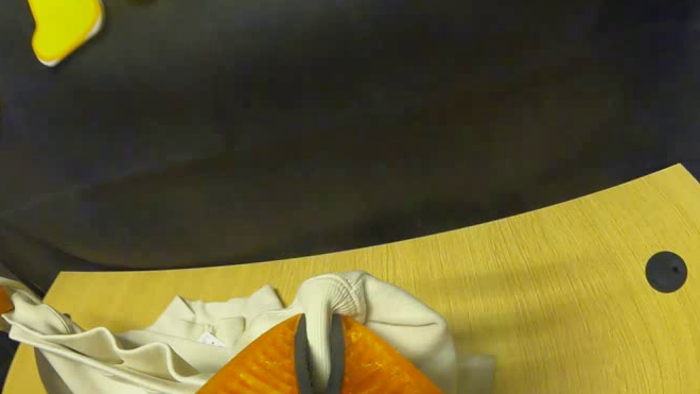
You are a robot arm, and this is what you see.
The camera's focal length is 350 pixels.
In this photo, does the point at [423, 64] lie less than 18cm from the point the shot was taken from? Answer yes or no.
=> No.
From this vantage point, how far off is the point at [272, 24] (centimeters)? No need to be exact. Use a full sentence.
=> The point at [272, 24] sits 22cm from the camera.
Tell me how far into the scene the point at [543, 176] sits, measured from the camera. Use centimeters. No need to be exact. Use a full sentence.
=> The estimated depth of the point at [543, 176] from the camera is 32cm.
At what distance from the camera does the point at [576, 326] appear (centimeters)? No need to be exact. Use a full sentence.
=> Measured from the camera, the point at [576, 326] is 23cm away.
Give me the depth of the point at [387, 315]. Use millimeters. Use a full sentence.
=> Measured from the camera, the point at [387, 315] is 141mm away.
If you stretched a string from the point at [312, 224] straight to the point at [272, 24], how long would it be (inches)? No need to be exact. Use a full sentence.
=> The segment joining the point at [312, 224] and the point at [272, 24] has a length of 9in.
